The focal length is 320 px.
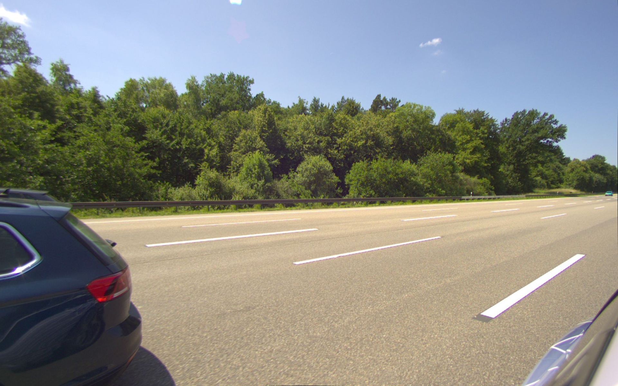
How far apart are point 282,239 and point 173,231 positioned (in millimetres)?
4306

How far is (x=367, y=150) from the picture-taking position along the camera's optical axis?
1998 inches

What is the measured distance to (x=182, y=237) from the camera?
31.8 feet

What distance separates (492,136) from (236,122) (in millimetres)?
65112

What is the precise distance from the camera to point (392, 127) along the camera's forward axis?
5925 centimetres

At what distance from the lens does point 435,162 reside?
49400 mm

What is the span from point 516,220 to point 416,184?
31.0 metres

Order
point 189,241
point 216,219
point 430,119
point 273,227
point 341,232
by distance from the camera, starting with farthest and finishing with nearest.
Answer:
point 430,119, point 216,219, point 273,227, point 341,232, point 189,241

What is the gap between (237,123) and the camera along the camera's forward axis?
47.2 meters

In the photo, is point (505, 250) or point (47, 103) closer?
point (505, 250)

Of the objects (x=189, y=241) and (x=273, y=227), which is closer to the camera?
(x=189, y=241)

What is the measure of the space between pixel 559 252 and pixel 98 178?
79.4 feet

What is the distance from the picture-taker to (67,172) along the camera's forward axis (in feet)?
64.6

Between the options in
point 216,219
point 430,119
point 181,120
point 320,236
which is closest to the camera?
point 320,236

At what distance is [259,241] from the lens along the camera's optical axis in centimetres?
909

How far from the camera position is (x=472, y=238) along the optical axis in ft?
32.8

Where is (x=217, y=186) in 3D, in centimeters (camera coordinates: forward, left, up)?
(2615, 716, 21)

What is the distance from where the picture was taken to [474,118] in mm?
78895

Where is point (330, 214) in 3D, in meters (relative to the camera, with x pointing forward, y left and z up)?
(19.29, -1.54, -1.45)

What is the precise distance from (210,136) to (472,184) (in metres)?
45.8

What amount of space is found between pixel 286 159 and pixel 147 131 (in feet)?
57.6

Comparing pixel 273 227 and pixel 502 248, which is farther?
pixel 273 227

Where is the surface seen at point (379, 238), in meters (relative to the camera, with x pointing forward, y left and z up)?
(9.81, -2.28, -1.45)
